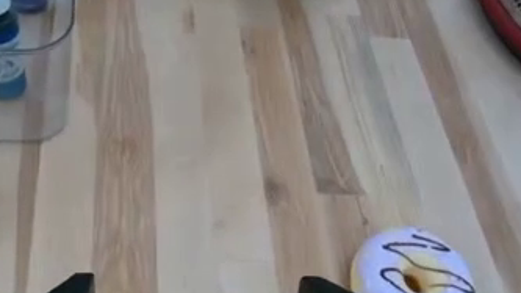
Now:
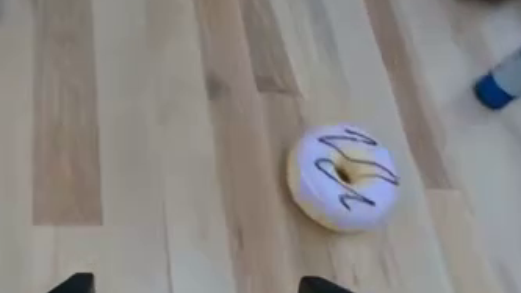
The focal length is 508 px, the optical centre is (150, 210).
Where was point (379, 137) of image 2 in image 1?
[451, 241]
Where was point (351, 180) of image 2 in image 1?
[421, 291]
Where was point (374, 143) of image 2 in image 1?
[446, 249]
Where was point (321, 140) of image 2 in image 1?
[386, 247]
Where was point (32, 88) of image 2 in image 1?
[93, 197]
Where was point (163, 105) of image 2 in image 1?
[221, 210]
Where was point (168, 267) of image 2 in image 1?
out of view
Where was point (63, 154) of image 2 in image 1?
[121, 263]
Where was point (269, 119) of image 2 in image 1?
[331, 222]
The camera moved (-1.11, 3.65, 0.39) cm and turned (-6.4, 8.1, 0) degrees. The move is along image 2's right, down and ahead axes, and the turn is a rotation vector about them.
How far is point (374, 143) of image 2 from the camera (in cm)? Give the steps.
Same point in image 1: (446, 249)
Lens distortion: small
Without the rotation = (446, 249) rotated by (6.4, -8.1, 0) degrees = (356, 191)
Shift in y = 191 − 143 = 48 px
Pixels from centre = 191 − 210 = -19 px
Depth = (focal length × move down − pixels from centre × move ahead) ÷ shift = (508 × 3.65 − (-19) × 0.39) ÷ 48 = (1854.2 − (-7.41)) ÷ 48 = 1861.61 ÷ 48 = 38.8 cm
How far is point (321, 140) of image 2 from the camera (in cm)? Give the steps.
Same point in image 1: (386, 247)
Lens distortion: small
Without the rotation = (386, 247) rotated by (6.4, -8.1, 0) degrees = (303, 190)
Shift in y = 190 − 140 = 50 px
Pixels from centre = 190 − 210 = -20 px
Depth = (focal length × move down − pixels from centre × move ahead) ÷ shift = (508 × 3.65 − (-20) × 0.39) ÷ 50 = (1854.2 − (-7.8)) ÷ 50 = 1862 ÷ 50 = 37.2 cm
